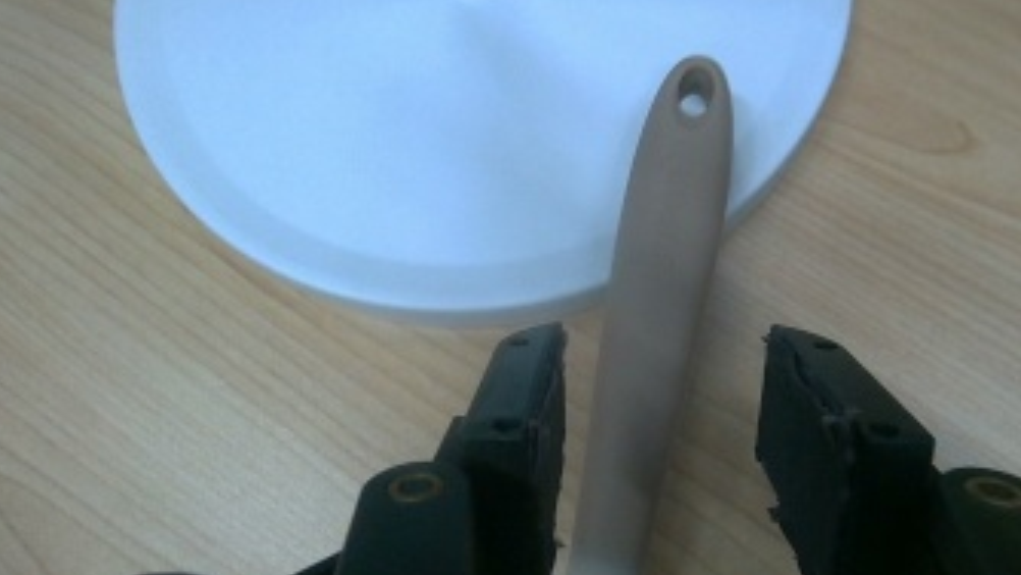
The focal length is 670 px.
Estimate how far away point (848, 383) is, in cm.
8.5
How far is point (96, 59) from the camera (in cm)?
20.0
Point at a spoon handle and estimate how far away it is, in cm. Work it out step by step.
Pixel: (646, 307)
Endpoints: (597, 381), (681, 398)
Size in the image = √((681 − 597)² + (398 − 381)²) = 86 px
Physical size ≈ 1.9 cm
Depth = focal length × physical size ÷ size in the image = 670 × 1.9 ÷ 86 = 14.8 cm
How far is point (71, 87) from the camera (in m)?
0.198
